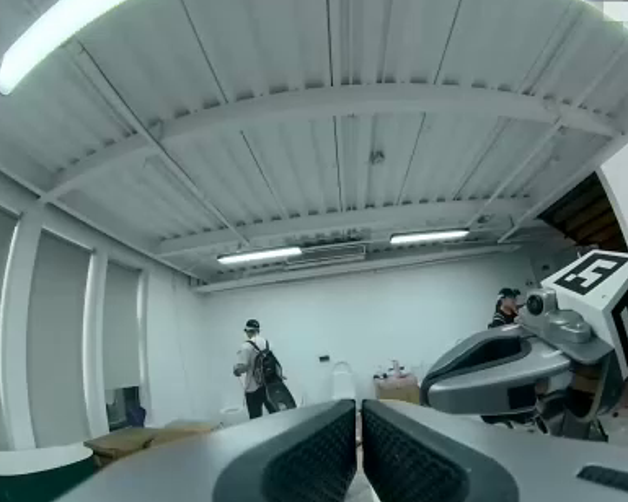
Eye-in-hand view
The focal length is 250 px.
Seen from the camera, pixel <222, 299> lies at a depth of 4.92 m.
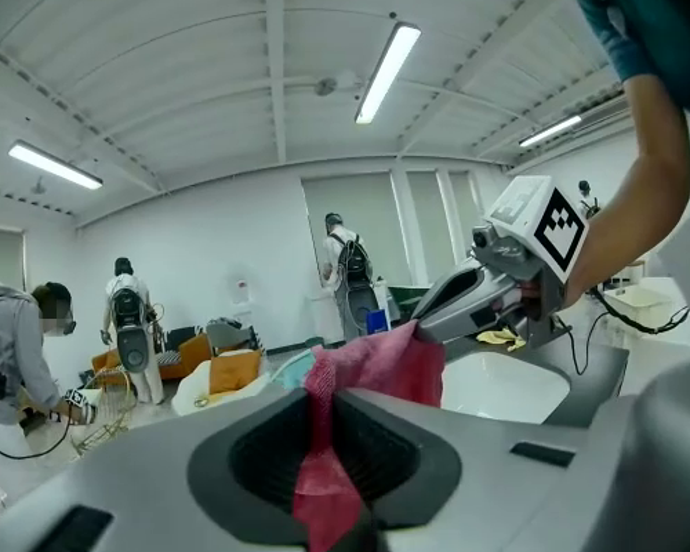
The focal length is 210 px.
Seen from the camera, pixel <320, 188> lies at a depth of 3.30 m.
